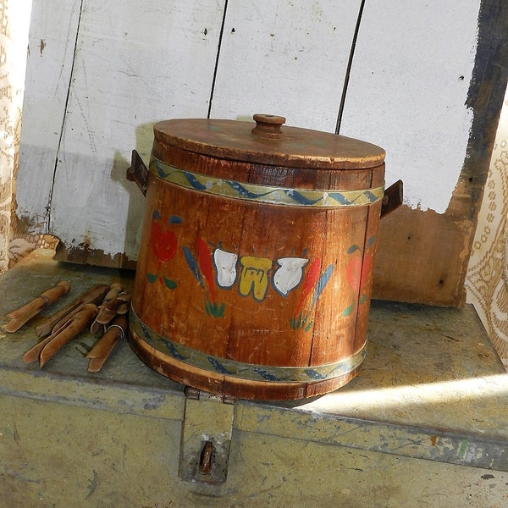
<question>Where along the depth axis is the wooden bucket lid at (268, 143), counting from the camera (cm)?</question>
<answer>It's roughly 101.9 centimeters from the lens.</answer>
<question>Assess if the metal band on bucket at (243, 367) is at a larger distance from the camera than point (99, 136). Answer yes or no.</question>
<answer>No.</answer>
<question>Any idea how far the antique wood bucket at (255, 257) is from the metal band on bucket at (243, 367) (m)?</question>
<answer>It comes to 0.117 meters.</answer>
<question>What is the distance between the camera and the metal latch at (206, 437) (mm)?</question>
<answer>Depth: 1065 millimeters.</answer>
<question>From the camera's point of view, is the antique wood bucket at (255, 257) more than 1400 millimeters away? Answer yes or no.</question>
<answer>No.</answer>
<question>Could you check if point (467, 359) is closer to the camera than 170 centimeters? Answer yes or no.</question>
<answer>Yes.</answer>
